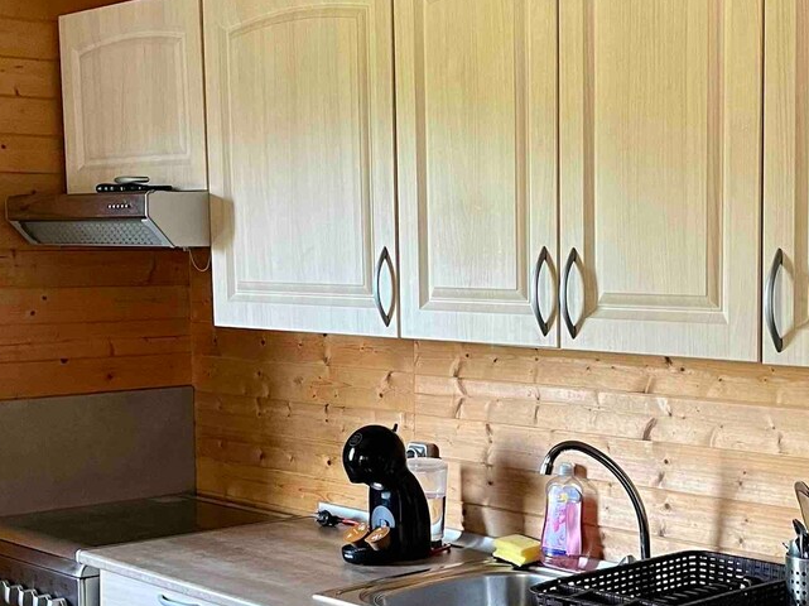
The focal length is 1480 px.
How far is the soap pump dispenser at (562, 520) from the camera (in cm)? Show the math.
Opposite edges: (562, 461), (562, 568)
True size: about 21.7 cm
Apparent size = 568 - 461 = 107 px
Distance from the camera = focal length * true size / apparent size = 1480 * 21.7 / 107 = 300.1 cm
